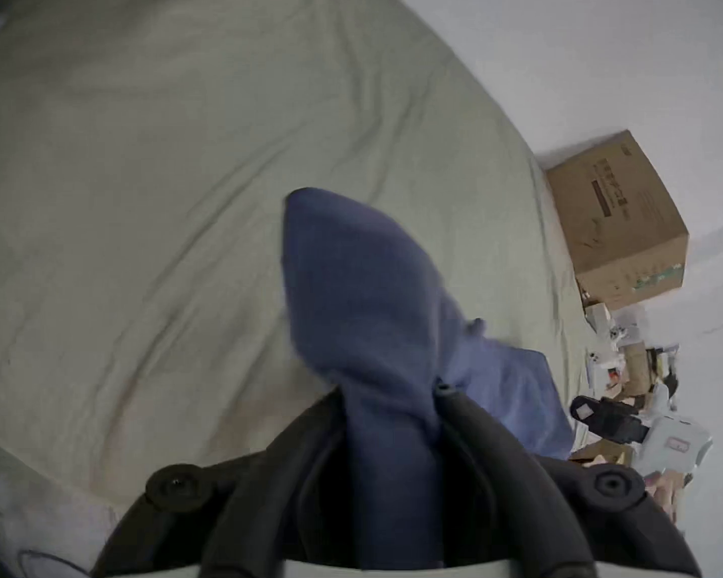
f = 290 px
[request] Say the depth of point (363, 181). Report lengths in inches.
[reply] 10.2
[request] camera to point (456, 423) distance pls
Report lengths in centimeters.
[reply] 7.5
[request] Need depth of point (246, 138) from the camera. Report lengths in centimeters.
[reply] 18.9
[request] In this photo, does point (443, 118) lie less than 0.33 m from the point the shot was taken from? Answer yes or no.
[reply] No.
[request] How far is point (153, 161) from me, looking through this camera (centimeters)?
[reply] 14.1
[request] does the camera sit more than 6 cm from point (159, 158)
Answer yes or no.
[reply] Yes.
